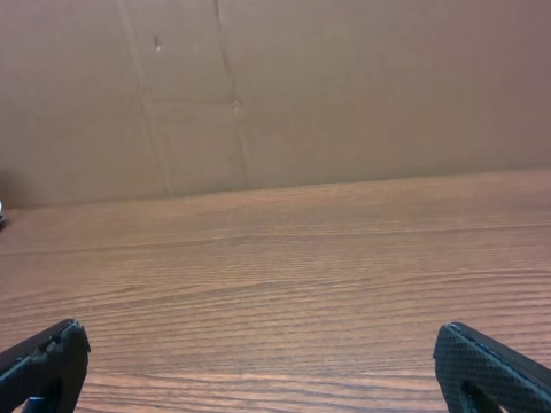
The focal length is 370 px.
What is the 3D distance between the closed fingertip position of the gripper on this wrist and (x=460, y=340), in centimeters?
4.7

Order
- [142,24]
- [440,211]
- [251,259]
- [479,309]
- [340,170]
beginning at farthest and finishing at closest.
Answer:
[340,170] → [142,24] → [440,211] → [251,259] → [479,309]

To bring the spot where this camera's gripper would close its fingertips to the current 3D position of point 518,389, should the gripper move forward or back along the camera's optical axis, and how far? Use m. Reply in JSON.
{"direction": "back", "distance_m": 0.027}

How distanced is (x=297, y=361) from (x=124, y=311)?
0.199m

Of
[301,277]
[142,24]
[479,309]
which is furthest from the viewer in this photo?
[142,24]

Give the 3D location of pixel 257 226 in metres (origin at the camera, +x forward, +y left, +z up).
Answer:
(0.529, 0.026, -0.029)

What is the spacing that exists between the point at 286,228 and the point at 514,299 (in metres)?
0.271

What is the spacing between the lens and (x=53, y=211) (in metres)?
0.661

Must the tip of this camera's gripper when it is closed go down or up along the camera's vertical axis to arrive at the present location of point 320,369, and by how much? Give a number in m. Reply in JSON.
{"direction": "down", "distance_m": 0.099}

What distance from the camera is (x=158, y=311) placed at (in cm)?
38.8

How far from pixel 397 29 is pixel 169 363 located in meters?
0.527

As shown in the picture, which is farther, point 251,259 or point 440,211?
point 440,211

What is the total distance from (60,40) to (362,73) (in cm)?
46.6

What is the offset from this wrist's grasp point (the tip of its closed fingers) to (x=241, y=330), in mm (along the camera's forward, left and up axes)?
(258, 28, -84)

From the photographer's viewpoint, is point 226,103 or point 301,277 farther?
point 226,103

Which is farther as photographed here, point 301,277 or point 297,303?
point 301,277

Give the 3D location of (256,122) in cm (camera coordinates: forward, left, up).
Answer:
(60.7, 3.2, 13.8)

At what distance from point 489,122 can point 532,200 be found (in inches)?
5.90

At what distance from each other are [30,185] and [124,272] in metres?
0.359

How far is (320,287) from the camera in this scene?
1.304 feet

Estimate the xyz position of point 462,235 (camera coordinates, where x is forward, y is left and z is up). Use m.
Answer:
(0.454, -0.223, -0.035)

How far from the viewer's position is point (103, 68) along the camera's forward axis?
57.1 cm

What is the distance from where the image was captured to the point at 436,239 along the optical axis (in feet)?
1.492

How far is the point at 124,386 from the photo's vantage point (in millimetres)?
309

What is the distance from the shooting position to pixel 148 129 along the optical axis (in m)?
0.614

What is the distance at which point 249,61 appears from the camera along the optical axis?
0.567 meters

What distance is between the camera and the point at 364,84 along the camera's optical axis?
57.8 cm
